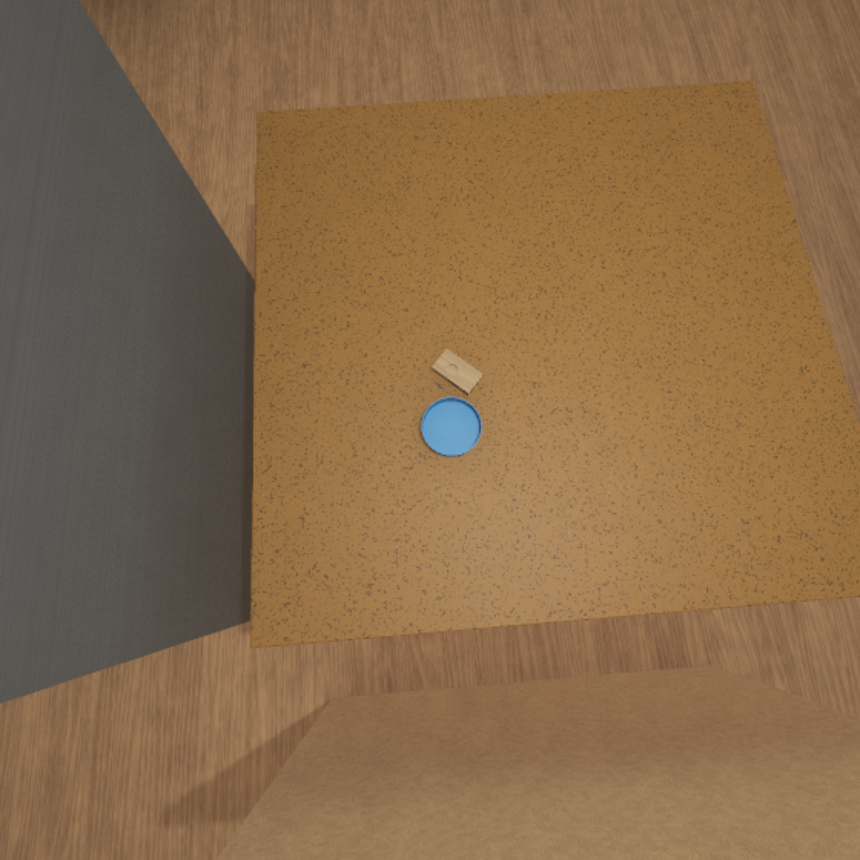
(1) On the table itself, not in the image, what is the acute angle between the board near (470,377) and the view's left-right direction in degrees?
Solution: About 37 deg.
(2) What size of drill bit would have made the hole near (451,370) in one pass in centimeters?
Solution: About 2.0 centimeters.
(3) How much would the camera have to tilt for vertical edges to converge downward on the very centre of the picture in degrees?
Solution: About 15 deg.
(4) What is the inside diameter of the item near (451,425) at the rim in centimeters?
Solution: About 9.1 centimeters.
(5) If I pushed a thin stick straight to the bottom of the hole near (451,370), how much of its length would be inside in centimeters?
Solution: About 0.4 centimeters.
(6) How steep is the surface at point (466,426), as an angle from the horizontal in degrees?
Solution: About 0 deg.
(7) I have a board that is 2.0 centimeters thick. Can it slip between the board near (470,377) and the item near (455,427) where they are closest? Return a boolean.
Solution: False
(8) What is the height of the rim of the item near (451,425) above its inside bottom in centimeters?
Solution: About 1.4 centimeters.
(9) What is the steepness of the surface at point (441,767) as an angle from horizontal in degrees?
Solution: About 90 deg.
